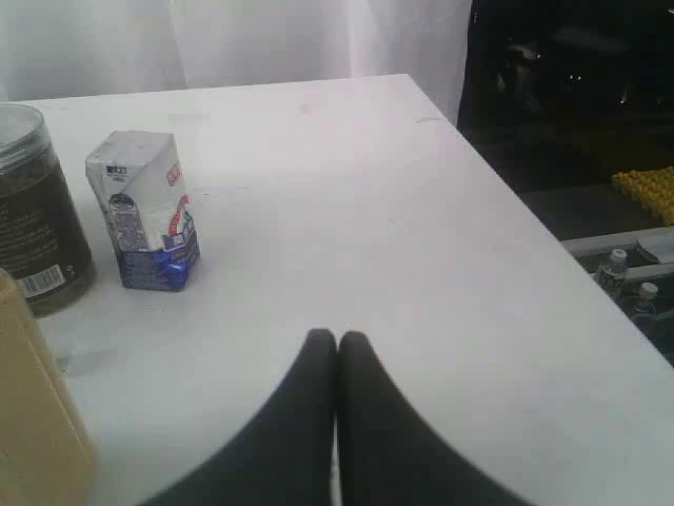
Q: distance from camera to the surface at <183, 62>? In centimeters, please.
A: 72.0 cm.
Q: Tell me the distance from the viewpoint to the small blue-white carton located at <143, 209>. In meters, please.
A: 0.332 m.
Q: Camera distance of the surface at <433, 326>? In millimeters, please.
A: 341 mm.
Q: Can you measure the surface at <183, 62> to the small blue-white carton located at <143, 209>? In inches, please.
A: 17.8 in.
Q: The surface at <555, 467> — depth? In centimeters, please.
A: 26.0 cm.
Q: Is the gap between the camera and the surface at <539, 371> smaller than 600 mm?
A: Yes.
